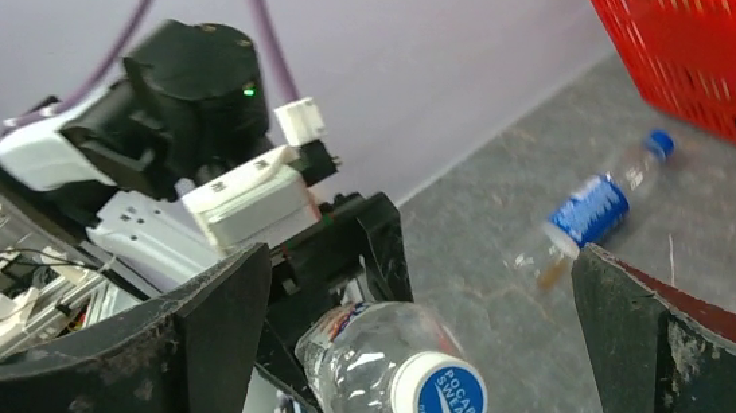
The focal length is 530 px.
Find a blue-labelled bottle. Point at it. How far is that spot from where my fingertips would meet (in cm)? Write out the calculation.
Where the fingertips would meet: pixel (420, 256), depth ≈ 14.9 cm
Blue-labelled bottle: pixel (599, 205), depth ≈ 55.2 cm
Forward = object depth - fingertip depth = 55.2 - 14.9 = 40.3 cm
Right of the fingertips ≈ 18.1 cm
Down from the fingertips ≈ -0.6 cm
Distance = √(forward² + right² + down²) = √(40.3² + 18.1² + (-0.6)²) = 44.2 cm
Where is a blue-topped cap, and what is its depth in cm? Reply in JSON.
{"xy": [659, 144], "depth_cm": 58.6}
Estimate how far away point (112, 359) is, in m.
0.075
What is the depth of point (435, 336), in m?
0.221
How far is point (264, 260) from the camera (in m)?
0.146
